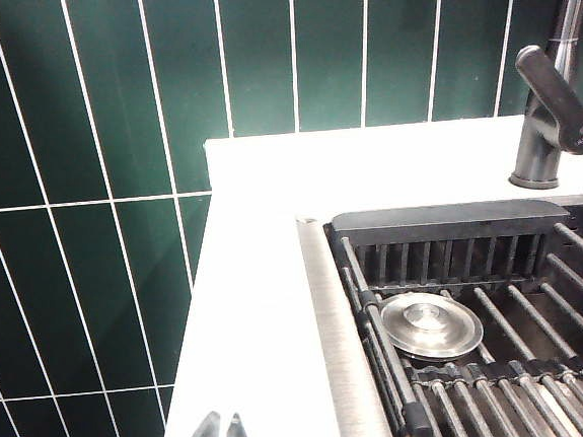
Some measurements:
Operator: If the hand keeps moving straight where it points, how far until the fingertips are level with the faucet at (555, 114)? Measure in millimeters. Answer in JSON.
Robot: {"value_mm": 342}
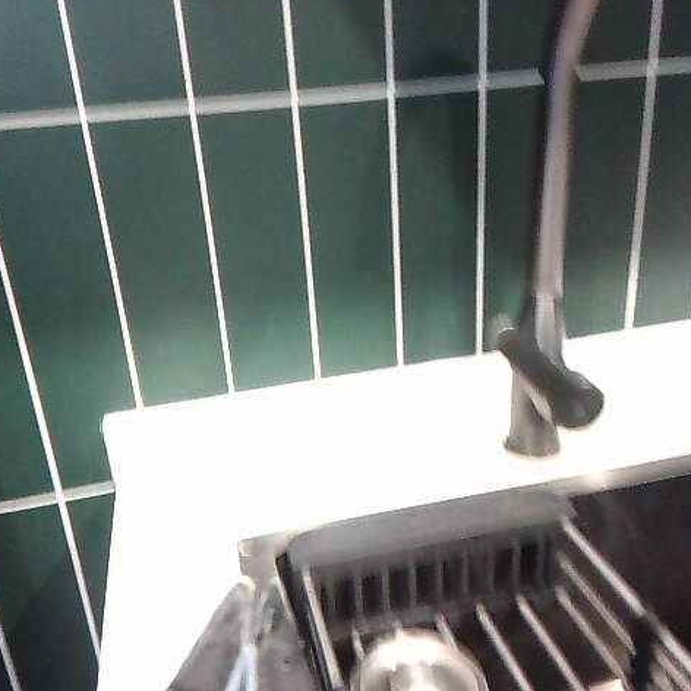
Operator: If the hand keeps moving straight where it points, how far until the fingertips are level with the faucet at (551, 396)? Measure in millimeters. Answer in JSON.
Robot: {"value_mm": 333}
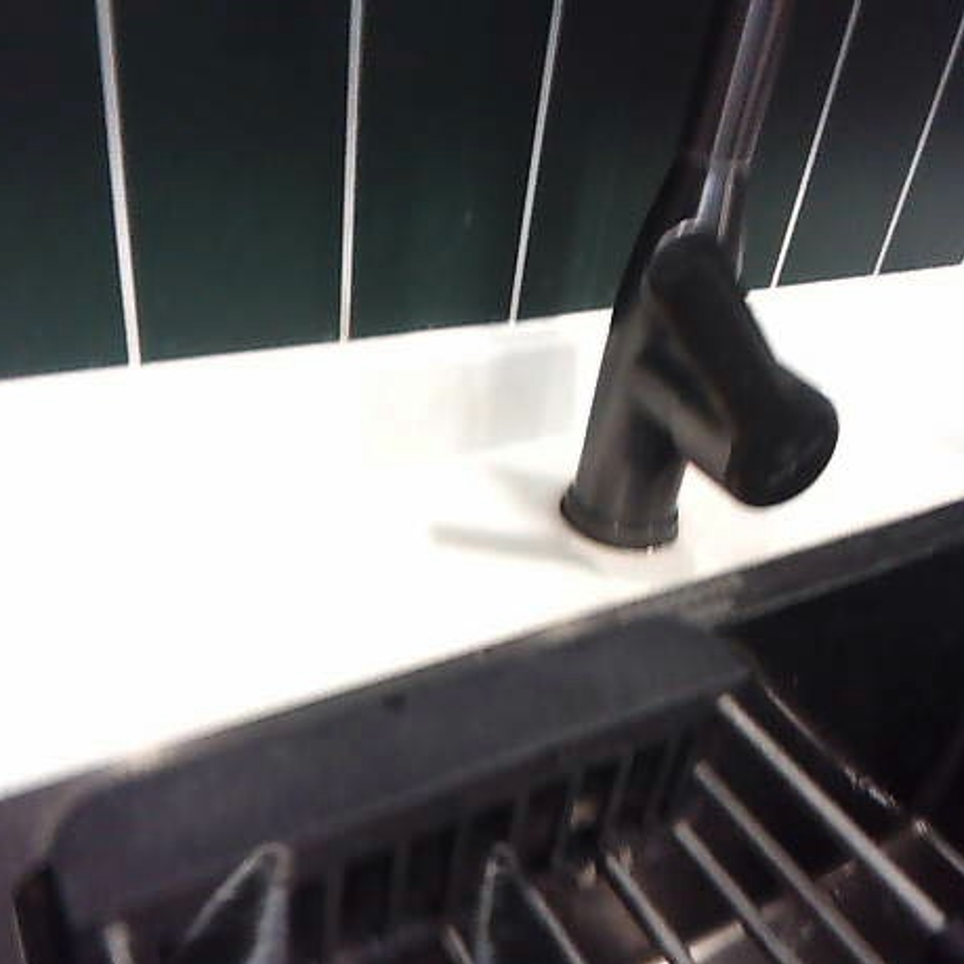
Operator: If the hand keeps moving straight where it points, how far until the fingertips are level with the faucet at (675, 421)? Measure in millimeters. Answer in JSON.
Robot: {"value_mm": 227}
